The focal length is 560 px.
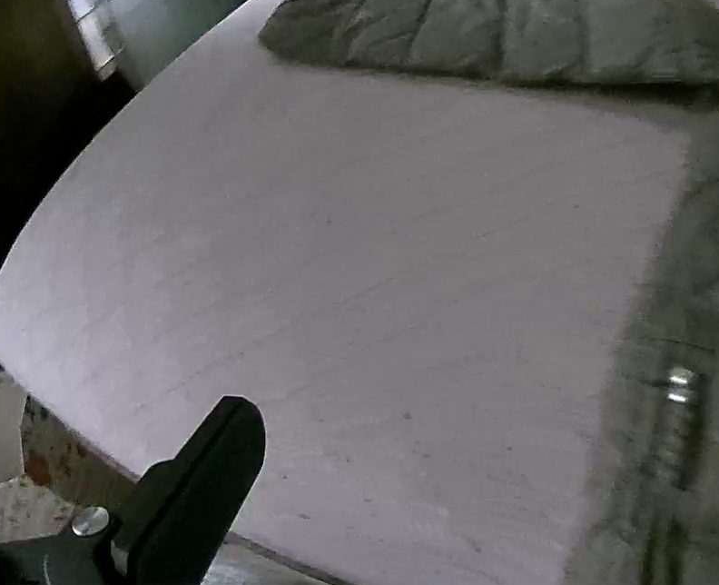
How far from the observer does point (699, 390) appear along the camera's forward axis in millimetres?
186

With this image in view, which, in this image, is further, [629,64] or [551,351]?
[629,64]

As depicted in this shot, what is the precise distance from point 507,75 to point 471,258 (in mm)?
162

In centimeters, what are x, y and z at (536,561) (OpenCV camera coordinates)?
(6.3, 10.8, 19.3)

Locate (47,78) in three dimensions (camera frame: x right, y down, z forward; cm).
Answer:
(-46.5, -27.8, 66.2)

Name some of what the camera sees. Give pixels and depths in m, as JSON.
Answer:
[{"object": "bed", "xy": [354, 252], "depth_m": 0.307}]

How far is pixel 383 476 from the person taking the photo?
0.231 m

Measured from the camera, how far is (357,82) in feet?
1.335

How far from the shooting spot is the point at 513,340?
0.253 m

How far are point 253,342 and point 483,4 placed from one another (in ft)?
1.097

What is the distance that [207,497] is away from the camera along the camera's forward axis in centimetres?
9.4

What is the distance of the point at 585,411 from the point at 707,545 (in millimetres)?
84

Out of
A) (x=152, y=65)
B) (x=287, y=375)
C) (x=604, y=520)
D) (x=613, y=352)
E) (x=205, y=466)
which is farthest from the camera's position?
(x=152, y=65)

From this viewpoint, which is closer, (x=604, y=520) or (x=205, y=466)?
(x=205, y=466)

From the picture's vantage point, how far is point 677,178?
285 millimetres

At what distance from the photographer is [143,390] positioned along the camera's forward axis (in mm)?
286

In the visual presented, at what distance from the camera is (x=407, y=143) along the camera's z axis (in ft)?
1.153

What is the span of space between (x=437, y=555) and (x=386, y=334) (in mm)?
109
